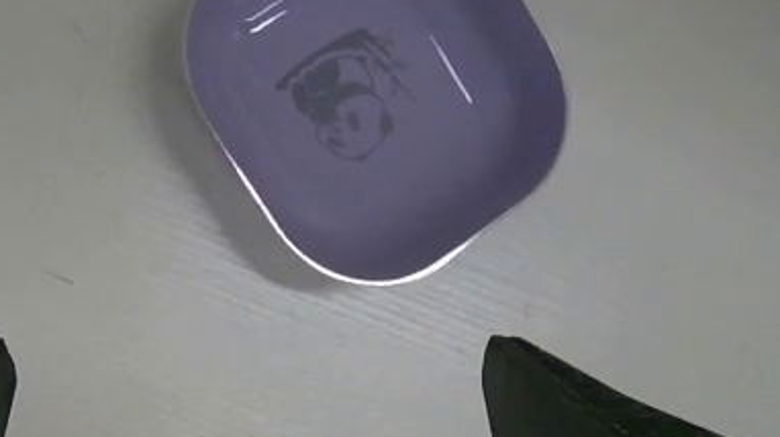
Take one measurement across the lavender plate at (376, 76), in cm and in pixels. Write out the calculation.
True span ≈ 13.7 cm
Opposite edges: (238, 168), (520, 1)
Span in pixels = √((520 - 238)² + (168 - 1)²) = 328 px
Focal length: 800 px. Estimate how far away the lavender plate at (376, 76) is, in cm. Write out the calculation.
Depth = focal length × true span / span in pixels = 800 × 13.7 / 328 = 33.4 cm
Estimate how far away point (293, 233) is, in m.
0.326
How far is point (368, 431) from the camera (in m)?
0.338
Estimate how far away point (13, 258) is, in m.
0.305
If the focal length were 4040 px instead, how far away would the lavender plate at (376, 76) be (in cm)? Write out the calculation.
Depth = focal length × true span / span in pixels = 4040 × 13.7 / 328 = 168.7 cm
